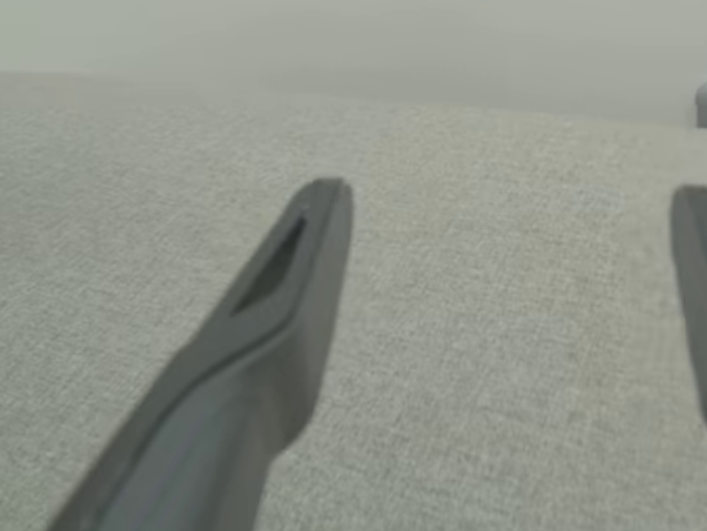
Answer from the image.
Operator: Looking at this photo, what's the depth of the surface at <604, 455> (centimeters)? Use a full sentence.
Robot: Measured from the camera, the surface at <604, 455> is 23.4 centimeters away.
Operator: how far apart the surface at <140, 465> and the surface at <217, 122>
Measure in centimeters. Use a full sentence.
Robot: Going straight from the surface at <140, 465> to the surface at <217, 122> covers 41.7 centimeters.
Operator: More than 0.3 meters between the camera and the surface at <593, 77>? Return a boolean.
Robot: True
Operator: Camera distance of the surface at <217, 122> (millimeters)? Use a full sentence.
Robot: From where the picture was taken, the surface at <217, 122> is about 475 millimeters away.
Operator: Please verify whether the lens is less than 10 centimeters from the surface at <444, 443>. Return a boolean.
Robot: False
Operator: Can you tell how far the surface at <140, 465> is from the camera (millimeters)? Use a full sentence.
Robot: The surface at <140, 465> sits 74 millimeters from the camera.
